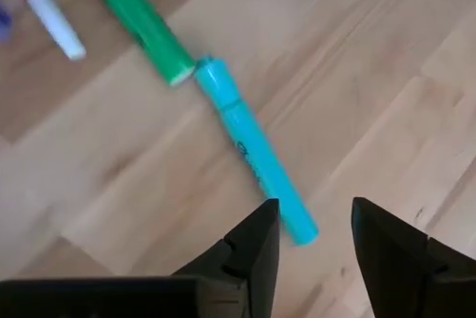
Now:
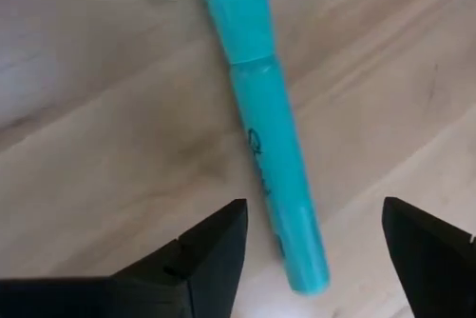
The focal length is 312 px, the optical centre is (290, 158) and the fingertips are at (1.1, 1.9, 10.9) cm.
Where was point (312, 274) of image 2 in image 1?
[306, 232]
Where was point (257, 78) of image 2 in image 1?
[234, 112]
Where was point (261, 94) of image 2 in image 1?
[237, 121]
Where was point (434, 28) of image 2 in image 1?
[343, 56]
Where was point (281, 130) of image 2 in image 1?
[255, 138]
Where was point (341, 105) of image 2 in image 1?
[295, 118]
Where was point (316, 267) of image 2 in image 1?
[309, 227]
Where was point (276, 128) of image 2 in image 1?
[251, 137]
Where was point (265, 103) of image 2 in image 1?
[241, 125]
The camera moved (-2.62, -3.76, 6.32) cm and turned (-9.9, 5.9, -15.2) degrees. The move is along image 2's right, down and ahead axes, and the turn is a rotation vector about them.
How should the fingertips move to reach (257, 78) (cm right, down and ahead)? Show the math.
In image 1: (234, 112)
Lens distortion: small
Corrected for the turn = (234, 112) rotated by (9.9, -5.9, 15.2) degrees = (220, 35)
Parallax in y = 35 − 78 = -43 px
Pixels from centre = 35 − 158 = -123 px
Depth = (focal length × move down − pixels from centre × move ahead) / parallax = (312 × (-3.76) − (-123) × 6.32) / (-43) = (-1173.12 − (-777.36)) / (-43) = -395.76 / (-43) = 9.2 cm
Right of the camera = (x − centre x) × depth / focal length = (257 − 290) × 9.2 / 312 = -1.0 cm
Down from the camera = (y − centre y) × depth / focal length = (78 − 158) × 9.2 / 312 = -2.4 cm
Offset = (right, down, depth) − fingertips = (-1.0, -2.4, 9.2) − (1.1, 1.9, 10.9) = (-2.1, -4.3, -1.7) cm
Between the fingers? no
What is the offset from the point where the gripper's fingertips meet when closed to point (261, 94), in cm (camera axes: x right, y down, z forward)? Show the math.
In image 1: (237, 121)
Lens distortion: small
Corrected for the turn = (237, 121) rotated by (9.9, -5.9, 15.2) degrees = (220, 46)
Parallax in y = 46 − 94 = -48 px
Pixels from centre = 46 − 158 = -112 px
Depth = (focal length × move down − pixels from centre × move ahead) / parallax = (312 × (-3.76) − (-112) × 6.32) / (-48) = (-1173.12 − (-707.84)) / (-48) = -465.28 / (-48) = 9.7 cm
Right of the camera = (x − centre x) × depth / focal length = (261 − 290) × 9.7 / 312 = -0.9 cm
Down from the camera = (y − centre y) × depth / focal length = (94 − 158) × 9.7 / 312 = -2.0 cm
Offset = (right, down, depth) − fingertips = (-0.9, -2.0, 9.7) − (1.1, 1.9, 10.9) = (-2.0, -3.9, -1.2) cm
Between the fingers? no
